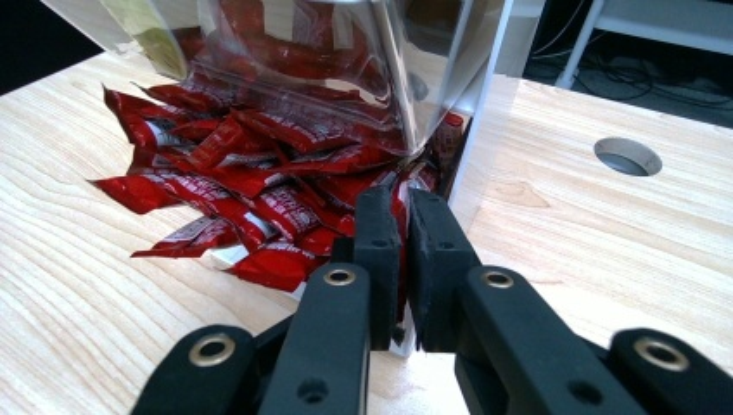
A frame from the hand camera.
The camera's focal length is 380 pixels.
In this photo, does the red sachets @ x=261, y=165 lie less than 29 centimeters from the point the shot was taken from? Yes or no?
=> Yes.
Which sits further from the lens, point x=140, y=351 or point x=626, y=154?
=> Point x=626, y=154.
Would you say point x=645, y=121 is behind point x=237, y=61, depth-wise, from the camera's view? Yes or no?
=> Yes.
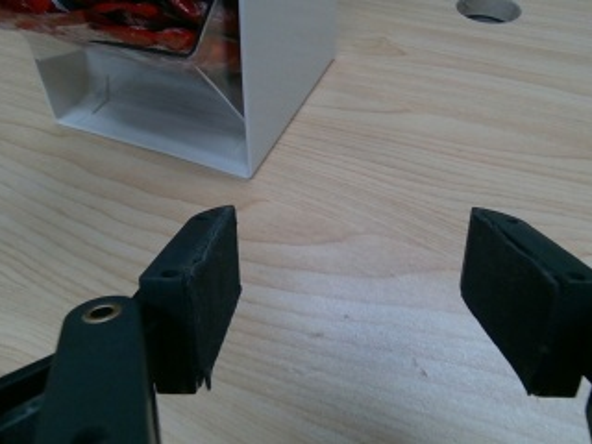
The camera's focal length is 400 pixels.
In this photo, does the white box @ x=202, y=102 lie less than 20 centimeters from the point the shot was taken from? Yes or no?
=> No.
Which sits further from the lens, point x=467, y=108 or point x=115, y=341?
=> Point x=467, y=108.
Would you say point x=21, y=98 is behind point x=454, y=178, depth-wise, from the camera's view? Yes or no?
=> Yes.
